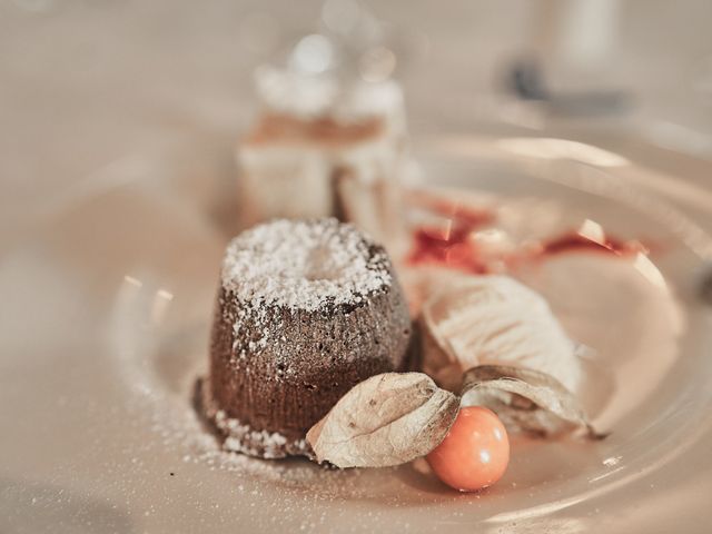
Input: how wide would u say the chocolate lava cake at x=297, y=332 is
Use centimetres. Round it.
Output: 4
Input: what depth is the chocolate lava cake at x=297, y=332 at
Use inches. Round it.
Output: 11
